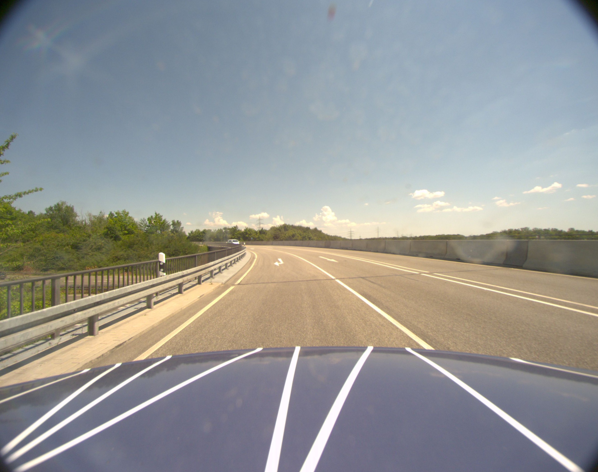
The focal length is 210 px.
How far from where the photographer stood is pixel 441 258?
1350 cm

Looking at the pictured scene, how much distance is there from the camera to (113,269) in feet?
171

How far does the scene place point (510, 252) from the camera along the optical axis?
967cm

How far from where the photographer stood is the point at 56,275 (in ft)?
152

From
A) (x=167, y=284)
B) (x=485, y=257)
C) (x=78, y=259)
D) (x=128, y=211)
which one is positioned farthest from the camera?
(x=128, y=211)

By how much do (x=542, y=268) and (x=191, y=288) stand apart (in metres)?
13.2

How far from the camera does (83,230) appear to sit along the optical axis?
71458mm

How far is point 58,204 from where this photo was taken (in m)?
68.4

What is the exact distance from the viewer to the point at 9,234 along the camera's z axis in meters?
8.90

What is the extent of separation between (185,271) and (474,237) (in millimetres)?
17657

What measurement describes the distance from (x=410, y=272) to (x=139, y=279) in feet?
33.0

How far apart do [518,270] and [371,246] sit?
45.7 feet

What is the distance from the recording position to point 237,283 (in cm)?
888

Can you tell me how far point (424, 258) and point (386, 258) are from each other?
241 cm

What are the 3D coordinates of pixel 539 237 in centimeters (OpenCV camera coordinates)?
(1241, 6, 1111)

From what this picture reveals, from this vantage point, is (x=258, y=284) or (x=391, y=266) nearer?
(x=258, y=284)

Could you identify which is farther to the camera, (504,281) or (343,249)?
(343,249)

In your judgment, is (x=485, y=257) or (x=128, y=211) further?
(x=128, y=211)

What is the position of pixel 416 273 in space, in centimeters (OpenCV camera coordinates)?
(507, 163, 927)

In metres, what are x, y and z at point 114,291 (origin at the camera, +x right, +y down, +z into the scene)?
(-3.79, 1.14, 4.38)

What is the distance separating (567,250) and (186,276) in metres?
13.0

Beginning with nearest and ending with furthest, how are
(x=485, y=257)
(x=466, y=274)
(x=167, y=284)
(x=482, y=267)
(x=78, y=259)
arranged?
(x=167, y=284) → (x=466, y=274) → (x=482, y=267) → (x=485, y=257) → (x=78, y=259)

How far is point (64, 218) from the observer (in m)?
70.0
